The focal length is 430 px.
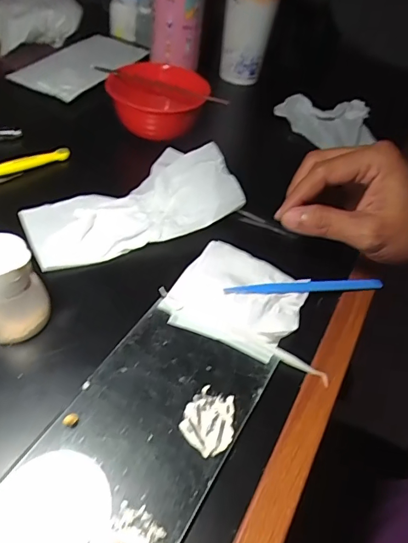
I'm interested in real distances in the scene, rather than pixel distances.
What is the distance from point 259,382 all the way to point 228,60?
1.589 feet

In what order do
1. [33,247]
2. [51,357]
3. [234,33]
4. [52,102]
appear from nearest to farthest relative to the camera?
[51,357] < [33,247] < [52,102] < [234,33]

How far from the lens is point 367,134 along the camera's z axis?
578 mm

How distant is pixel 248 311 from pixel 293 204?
9.0cm

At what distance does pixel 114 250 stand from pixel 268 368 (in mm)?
163

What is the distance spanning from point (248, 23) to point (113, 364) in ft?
1.592

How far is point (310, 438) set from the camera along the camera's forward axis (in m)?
0.272

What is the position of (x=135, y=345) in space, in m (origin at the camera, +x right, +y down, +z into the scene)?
(-0.049, 0.053, 0.302)

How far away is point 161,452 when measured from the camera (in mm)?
254

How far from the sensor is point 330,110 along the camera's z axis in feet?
1.840

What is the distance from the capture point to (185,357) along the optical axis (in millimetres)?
303

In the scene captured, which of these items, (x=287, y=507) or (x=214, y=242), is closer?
(x=287, y=507)

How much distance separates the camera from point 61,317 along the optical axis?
0.317 meters

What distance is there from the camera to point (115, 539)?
21.9cm

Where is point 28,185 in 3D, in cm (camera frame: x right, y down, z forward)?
(-17.1, -8.4, 42.2)

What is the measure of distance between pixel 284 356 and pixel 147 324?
10.3cm

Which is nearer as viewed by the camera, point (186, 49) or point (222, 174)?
point (222, 174)

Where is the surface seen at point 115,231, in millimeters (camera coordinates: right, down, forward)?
(-78, -35, 378)

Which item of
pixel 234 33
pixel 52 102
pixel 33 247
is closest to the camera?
pixel 33 247

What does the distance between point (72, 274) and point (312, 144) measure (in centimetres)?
35.5

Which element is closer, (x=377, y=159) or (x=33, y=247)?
(x=377, y=159)

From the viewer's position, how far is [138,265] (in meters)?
0.364

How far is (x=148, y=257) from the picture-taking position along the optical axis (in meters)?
0.370
